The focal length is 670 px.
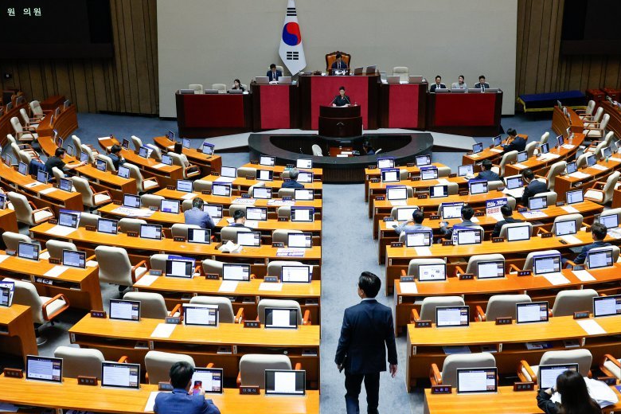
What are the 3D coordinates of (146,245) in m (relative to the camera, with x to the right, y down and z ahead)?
(-2.20, 0.52, 9.12)

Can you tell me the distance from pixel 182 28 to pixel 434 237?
474 inches

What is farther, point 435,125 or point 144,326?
point 435,125

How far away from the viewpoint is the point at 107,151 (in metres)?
15.2

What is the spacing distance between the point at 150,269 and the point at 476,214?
508 cm

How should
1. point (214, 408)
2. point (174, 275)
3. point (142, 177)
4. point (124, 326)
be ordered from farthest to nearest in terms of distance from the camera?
1. point (142, 177)
2. point (174, 275)
3. point (124, 326)
4. point (214, 408)

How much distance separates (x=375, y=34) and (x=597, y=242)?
40.3 feet

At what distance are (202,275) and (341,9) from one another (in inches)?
494

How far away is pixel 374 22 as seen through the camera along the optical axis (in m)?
18.8

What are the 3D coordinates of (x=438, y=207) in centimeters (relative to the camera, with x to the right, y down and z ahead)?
(202, 0, 1052)

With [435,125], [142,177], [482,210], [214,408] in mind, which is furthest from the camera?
[435,125]

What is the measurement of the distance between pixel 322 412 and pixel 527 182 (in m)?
6.64

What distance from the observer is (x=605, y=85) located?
19.6 m

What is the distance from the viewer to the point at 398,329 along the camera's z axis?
763cm

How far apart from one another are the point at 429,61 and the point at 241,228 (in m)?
11.7

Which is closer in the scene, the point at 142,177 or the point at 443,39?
the point at 142,177

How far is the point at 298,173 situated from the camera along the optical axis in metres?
12.5

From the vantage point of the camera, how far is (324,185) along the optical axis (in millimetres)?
14085

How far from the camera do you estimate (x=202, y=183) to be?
12017mm

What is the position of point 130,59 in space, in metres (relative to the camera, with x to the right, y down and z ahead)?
(-5.28, -4.35, 19.67)

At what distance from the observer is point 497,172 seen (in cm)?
1289

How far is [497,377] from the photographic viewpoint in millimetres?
5624

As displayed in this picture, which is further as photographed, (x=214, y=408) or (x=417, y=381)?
(x=417, y=381)
